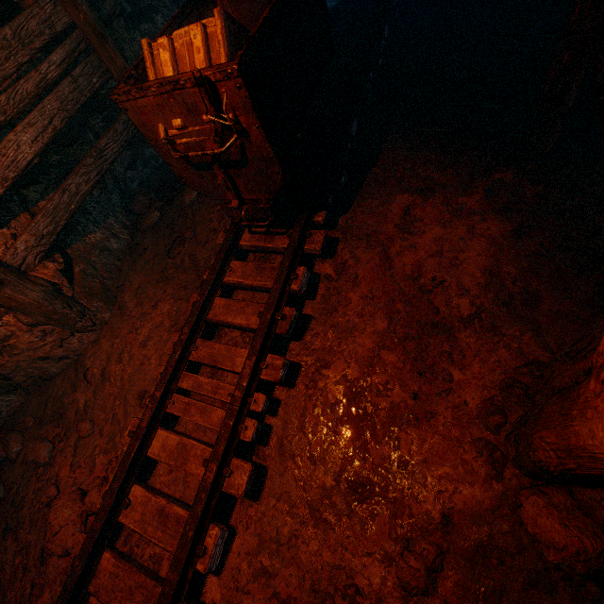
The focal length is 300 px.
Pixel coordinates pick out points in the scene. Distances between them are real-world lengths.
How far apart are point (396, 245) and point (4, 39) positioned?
3.90m

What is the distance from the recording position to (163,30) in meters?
2.22

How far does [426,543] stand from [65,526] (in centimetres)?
249

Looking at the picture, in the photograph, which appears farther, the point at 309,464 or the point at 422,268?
the point at 422,268

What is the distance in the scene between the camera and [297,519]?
200 centimetres

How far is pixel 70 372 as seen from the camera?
129 inches

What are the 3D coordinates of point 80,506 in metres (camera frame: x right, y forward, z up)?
(-1.70, 2.31, -1.57)

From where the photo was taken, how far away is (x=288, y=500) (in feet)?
6.77

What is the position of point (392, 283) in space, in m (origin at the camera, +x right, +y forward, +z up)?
(0.78, 2.61, 0.16)

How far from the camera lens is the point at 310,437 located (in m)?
2.22

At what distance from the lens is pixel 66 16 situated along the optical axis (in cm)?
303

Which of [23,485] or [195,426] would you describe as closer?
[195,426]

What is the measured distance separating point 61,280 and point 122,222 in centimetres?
132

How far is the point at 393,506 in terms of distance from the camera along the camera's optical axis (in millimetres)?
1866

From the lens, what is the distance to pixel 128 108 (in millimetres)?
2012

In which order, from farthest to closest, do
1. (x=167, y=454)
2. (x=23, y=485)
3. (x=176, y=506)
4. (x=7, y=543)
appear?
(x=23, y=485) > (x=7, y=543) > (x=167, y=454) > (x=176, y=506)

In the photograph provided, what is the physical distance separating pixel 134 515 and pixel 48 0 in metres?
4.63

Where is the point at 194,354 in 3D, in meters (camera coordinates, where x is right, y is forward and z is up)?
(-0.92, 2.60, -0.45)

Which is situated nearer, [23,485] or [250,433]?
[250,433]

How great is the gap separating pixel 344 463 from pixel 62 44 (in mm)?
4673

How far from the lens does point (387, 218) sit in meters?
2.91

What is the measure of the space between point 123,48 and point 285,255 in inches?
155

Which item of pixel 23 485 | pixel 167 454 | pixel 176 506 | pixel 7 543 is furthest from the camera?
pixel 23 485
